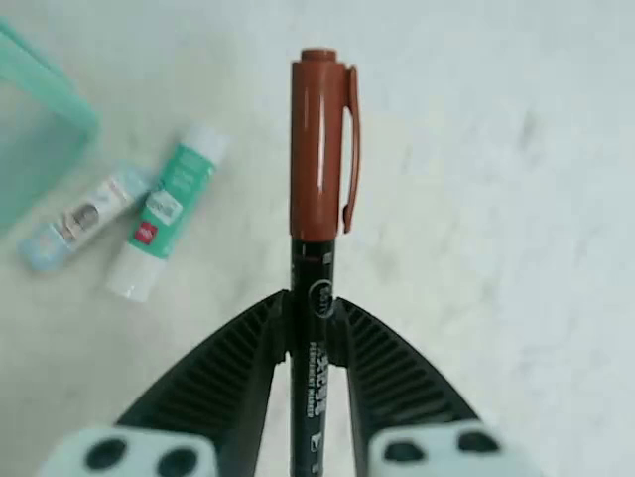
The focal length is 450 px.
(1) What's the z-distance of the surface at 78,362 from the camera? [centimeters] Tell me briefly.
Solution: In camera coordinates, the surface at 78,362 has a depth of 21 cm.
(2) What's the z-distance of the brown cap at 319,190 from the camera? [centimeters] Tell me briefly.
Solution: In camera coordinates, the brown cap at 319,190 has a depth of 11 cm.
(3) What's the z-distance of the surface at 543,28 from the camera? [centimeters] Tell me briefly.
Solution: In camera coordinates, the surface at 543,28 has a depth of 23 cm.
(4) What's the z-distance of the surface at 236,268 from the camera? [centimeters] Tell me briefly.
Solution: In camera coordinates, the surface at 236,268 has a depth of 22 cm.
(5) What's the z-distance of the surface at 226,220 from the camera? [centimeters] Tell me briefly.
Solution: In camera coordinates, the surface at 226,220 has a depth of 22 cm.
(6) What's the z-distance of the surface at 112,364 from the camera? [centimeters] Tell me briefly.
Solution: In camera coordinates, the surface at 112,364 has a depth of 21 cm.
